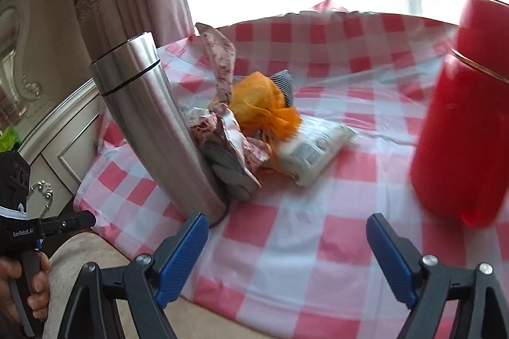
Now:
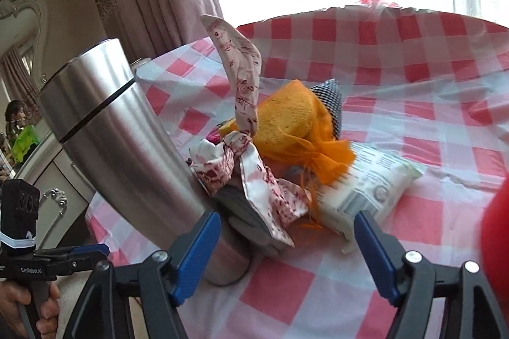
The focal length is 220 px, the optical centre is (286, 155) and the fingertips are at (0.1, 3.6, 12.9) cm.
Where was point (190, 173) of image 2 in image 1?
[188, 127]
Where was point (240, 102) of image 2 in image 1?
[220, 81]
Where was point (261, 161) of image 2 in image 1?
[235, 119]
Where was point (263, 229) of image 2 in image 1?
[237, 169]
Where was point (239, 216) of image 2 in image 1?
[220, 163]
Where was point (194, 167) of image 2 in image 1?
[190, 124]
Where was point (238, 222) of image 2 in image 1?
[219, 168]
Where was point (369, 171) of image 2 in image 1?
[313, 130]
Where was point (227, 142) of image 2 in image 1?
[211, 108]
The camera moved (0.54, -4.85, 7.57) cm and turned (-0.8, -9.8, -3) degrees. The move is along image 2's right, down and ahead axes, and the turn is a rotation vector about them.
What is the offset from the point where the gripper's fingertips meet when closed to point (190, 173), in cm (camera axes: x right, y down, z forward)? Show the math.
Match in image 1: (188, 127)
Lens distortion: too large to triangulate
Estimated depth ≈ 14.1 cm
Right of the camera ≈ -6.7 cm
Down from the camera ≈ 1.3 cm
Offset = (right, down, depth) - fingertips = (-6.7, 1.3, 14.1) - (0.1, 3.6, 12.9) = (-6.8, -2.3, 1.2) cm
Is that point where the fingertips would close? no
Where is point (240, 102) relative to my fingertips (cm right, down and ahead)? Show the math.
Match in image 1: (220, 81)
Lens distortion: too large to triangulate
Estimated depth ≈ 15.9 cm
Right of the camera ≈ -3.5 cm
Down from the camera ≈ -3.9 cm
Offset = (right, down, depth) - fingertips = (-3.5, -3.9, 15.9) - (0.1, 3.6, 12.9) = (-3.6, -7.5, 3.0) cm
Is that point where the fingertips would close? no
